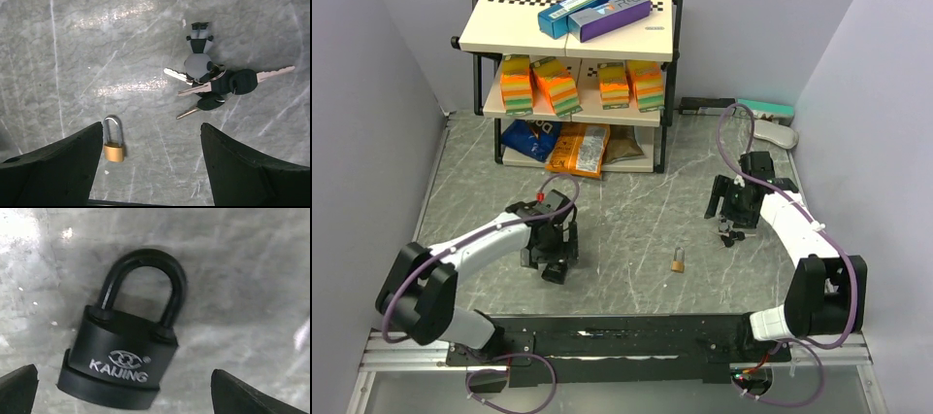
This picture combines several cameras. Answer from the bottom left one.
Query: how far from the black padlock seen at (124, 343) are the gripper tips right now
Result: Roughly 1.5 cm
